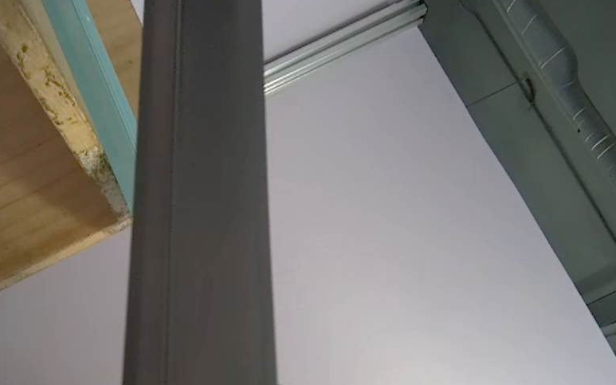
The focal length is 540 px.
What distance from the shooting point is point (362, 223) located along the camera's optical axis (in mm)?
820

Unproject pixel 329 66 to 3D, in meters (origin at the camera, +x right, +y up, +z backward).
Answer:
(0.026, 0.173, -0.913)

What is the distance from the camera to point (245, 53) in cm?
12.7

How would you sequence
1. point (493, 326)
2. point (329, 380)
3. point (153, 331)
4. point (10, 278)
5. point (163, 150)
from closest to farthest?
point (153, 331) < point (163, 150) < point (10, 278) < point (329, 380) < point (493, 326)

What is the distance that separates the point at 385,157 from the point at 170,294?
78.5 centimetres

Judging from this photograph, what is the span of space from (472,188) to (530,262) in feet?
0.418

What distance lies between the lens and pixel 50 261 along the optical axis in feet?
1.102

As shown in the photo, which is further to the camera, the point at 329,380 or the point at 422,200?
the point at 422,200

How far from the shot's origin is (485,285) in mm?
801

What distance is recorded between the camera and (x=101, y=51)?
0.291 metres

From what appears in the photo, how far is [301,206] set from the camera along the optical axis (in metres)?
0.821

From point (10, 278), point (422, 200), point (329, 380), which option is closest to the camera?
point (10, 278)

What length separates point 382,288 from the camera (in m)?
0.785

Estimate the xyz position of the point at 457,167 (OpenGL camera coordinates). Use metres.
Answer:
(0.213, 0.024, -0.866)

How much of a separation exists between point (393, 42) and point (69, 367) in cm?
67.8

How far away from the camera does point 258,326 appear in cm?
9.3

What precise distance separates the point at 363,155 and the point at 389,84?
11.7 centimetres

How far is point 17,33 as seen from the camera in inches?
7.81

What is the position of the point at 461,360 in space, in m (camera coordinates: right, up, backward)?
(0.208, -0.221, -0.757)

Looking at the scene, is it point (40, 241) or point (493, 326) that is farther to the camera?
point (493, 326)

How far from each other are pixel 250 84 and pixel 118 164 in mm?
186

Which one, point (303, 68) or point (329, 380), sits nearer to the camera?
point (329, 380)

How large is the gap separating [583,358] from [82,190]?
0.708 metres
